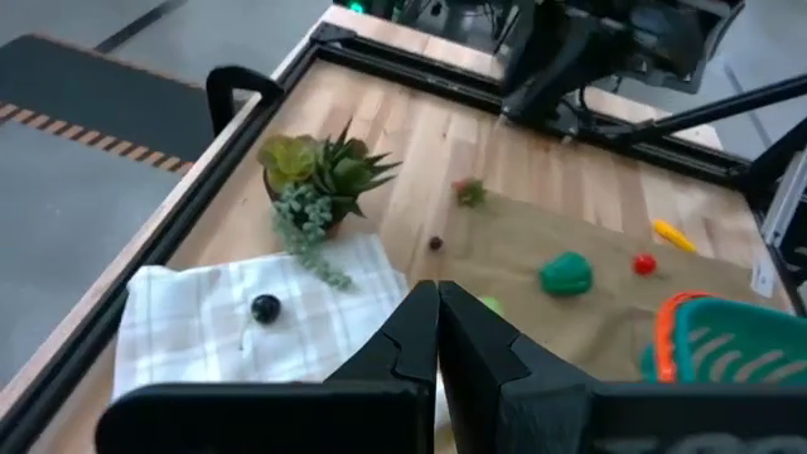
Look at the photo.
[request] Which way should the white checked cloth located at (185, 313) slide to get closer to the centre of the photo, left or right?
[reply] right
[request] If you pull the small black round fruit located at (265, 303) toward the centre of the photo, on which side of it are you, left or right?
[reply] right
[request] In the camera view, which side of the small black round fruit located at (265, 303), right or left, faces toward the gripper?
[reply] right
